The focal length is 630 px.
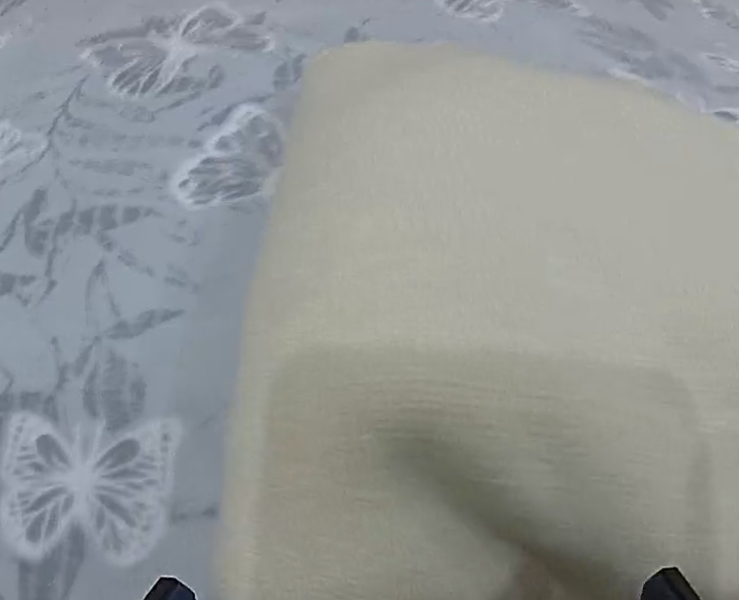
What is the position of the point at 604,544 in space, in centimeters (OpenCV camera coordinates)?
(4.9, 5.0, 11.7)

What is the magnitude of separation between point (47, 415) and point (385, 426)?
14.8cm

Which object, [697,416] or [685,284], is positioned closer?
[697,416]

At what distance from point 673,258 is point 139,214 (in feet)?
0.73

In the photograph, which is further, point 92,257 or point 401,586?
point 92,257

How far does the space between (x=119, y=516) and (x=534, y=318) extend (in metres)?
0.14

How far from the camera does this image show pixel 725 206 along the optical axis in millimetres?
177

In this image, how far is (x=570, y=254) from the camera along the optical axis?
15.1 centimetres

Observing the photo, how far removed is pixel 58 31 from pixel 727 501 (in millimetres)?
532

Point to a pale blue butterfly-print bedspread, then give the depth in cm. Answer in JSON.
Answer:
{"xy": [9, 273], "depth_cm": 25.1}

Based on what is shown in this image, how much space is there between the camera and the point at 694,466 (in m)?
0.12

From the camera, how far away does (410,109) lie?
0.636ft

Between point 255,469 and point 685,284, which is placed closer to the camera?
point 255,469

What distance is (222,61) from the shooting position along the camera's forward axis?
0.38 meters

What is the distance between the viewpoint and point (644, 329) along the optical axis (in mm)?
138

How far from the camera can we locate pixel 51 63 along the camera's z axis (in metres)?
0.39

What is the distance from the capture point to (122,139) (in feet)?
1.04

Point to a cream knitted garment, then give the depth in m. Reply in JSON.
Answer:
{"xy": [549, 362], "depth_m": 0.128}

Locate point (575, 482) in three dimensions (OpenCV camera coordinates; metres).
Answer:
(0.041, 0.036, 0.118)
